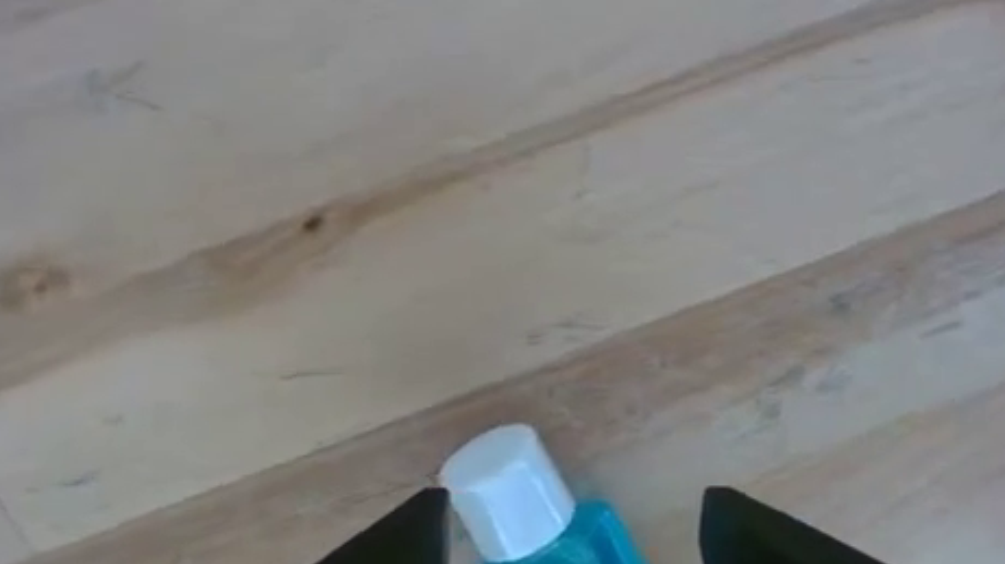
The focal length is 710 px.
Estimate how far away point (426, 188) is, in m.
0.143
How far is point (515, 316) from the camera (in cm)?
15.3
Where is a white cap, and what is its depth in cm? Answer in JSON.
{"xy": [509, 495], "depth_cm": 13.9}
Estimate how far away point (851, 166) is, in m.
0.149
